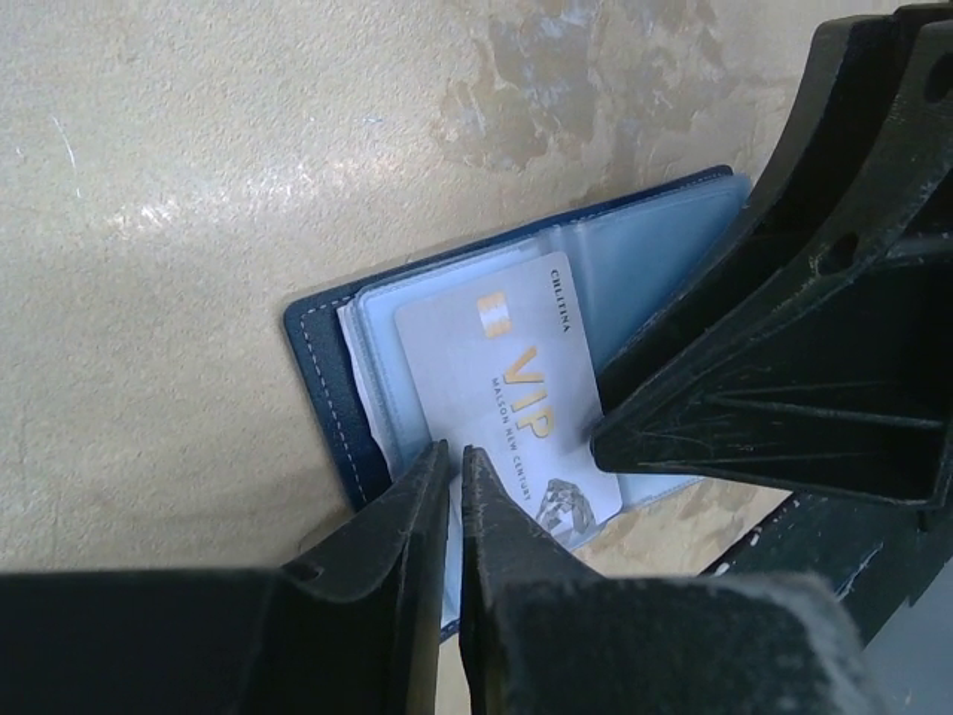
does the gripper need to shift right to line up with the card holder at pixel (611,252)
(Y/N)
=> Y
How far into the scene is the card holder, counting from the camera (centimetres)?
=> about 17.3 cm
